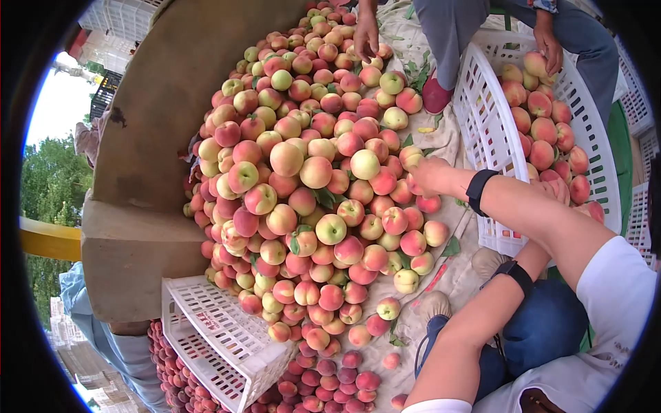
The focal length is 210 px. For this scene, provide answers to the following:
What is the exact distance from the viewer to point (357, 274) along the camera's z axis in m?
0.565

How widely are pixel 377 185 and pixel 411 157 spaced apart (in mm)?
126

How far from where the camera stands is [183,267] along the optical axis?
24.08 inches

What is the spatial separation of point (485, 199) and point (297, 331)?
696 mm

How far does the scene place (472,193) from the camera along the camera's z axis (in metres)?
0.242

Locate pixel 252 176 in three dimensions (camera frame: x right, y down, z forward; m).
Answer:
(-0.193, -0.064, 0.418)

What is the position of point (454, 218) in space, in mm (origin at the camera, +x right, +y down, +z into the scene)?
(320, 36, 551)

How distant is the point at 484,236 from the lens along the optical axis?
0.497 m

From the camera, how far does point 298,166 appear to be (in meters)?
0.449

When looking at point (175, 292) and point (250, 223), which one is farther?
point (175, 292)

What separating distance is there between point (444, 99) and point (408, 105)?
0.131 meters

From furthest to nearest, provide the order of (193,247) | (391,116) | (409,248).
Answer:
(193,247)
(391,116)
(409,248)

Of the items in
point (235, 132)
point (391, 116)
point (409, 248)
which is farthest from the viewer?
point (391, 116)

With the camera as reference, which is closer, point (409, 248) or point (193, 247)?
point (409, 248)

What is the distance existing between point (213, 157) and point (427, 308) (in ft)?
2.364

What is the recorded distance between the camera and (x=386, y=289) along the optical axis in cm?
58.8

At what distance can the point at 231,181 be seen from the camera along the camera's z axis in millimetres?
401

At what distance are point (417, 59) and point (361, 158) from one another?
0.516 m

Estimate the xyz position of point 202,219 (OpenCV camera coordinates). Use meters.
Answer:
(-0.546, 0.052, 0.689)

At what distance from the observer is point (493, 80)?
0.857ft

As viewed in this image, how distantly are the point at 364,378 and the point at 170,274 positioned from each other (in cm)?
78.2

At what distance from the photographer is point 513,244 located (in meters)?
0.317
